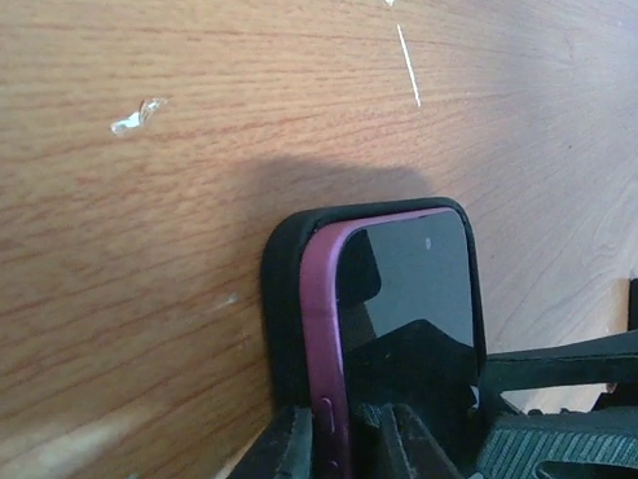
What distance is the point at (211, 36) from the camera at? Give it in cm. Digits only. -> 9.5
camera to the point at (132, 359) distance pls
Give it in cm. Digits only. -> 8.1
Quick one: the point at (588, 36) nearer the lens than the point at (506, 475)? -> Nope.
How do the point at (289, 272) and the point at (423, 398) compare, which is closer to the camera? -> point at (289, 272)
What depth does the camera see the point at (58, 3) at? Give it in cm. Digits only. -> 7.5
